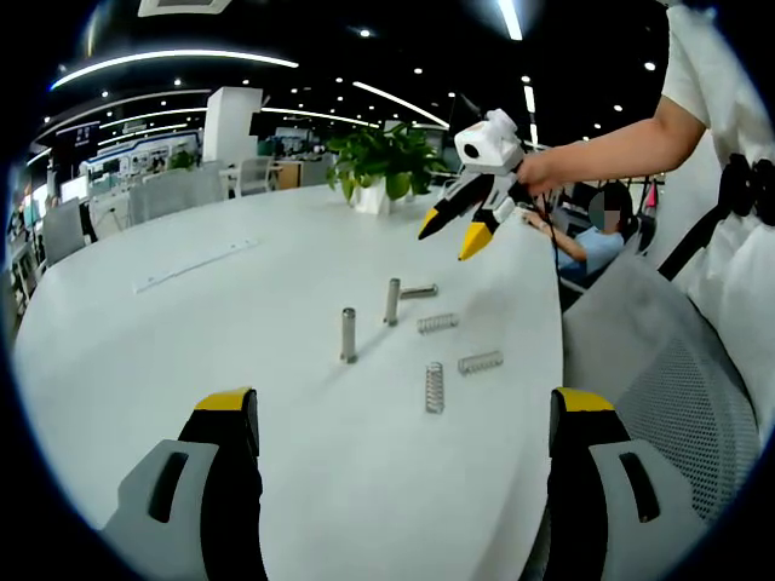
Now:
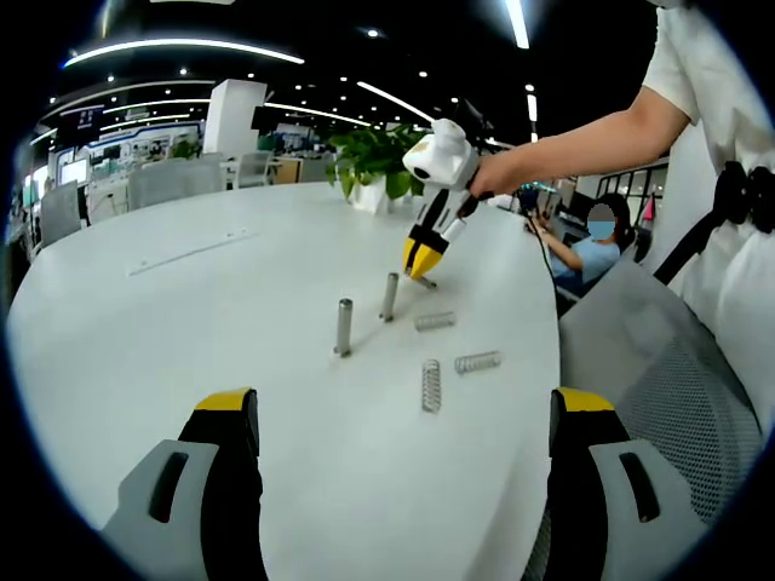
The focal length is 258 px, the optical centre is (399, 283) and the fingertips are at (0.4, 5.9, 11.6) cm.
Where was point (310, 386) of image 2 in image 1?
[316, 393]
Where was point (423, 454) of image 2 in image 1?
[426, 455]
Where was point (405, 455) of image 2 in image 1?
[409, 456]
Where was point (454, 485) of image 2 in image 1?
[457, 485]
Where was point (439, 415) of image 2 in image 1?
[443, 416]
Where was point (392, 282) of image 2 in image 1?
[394, 288]
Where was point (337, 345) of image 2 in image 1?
[342, 352]
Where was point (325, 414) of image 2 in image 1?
[330, 419]
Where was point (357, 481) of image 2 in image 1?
[362, 482]
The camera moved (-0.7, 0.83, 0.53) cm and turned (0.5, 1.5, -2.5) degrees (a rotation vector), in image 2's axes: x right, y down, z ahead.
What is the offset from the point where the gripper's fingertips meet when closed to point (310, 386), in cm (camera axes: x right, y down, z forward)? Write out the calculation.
Same point in image 1: (316, 393)
Lens distortion: small
Corrected for the turn = (316, 393) rotated by (-0.5, -1.5, 2.5) degrees = (303, 393)
Disparity in x = 303 - 310 = -7 px, too small to triangulate
Estimated depth ≈ 19.3 cm
Right of the camera ≈ -7.4 cm
Down from the camera ≈ 8.6 cm
Offset = (right, down, depth) - fingertips = (-7.4, 8.6, 19.3) - (0.4, 5.9, 11.6) = (-7.8, 2.7, 7.7) cm
Between the fingers? no
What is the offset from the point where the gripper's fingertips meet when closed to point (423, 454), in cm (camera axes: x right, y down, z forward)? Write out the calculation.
Same point in image 1: (426, 455)
Lens distortion: too large to triangulate
Estimated depth ≈ 15.6 cm
Right of the camera ≈ 1.7 cm
Down from the camera ≈ 12.4 cm
Offset = (right, down, depth) - fingertips = (1.7, 12.4, 15.6) - (0.4, 5.9, 11.6) = (1.3, 6.5, 4.0) cm
Between the fingers? no
